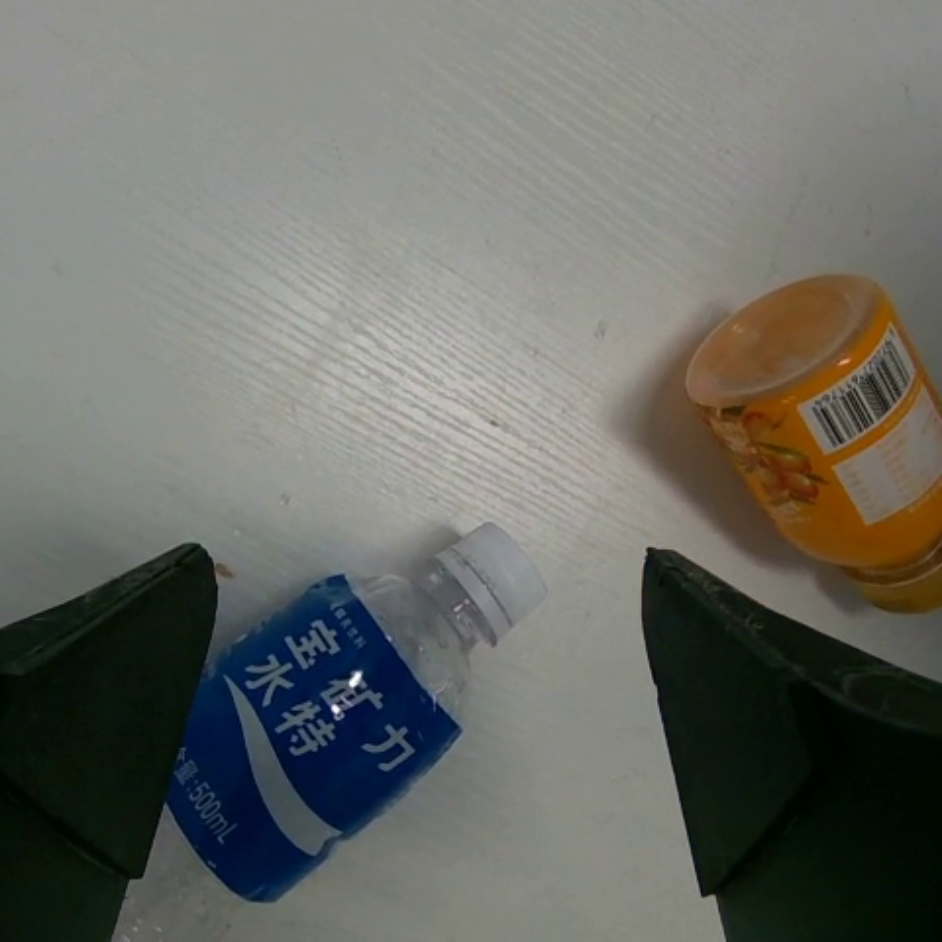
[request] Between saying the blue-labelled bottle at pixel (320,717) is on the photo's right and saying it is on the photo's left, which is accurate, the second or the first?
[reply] the second
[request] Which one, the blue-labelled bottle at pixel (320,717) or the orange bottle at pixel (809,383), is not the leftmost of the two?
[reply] the orange bottle
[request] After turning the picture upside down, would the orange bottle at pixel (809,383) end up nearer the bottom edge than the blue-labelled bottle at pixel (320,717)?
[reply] yes
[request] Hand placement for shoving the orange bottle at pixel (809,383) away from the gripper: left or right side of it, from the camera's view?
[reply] left
